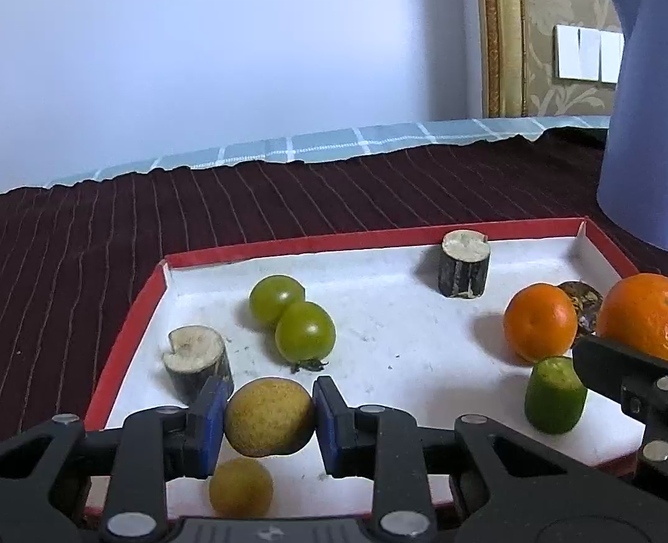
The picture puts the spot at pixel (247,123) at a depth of 32.9 inches.
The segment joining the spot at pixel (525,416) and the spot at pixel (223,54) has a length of 30.2 inches.
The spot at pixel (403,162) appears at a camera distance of 19.4 inches.
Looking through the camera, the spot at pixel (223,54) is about 29.8 inches away.
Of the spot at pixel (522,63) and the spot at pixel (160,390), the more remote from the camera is the spot at pixel (522,63).
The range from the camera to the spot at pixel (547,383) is 8.0 inches.
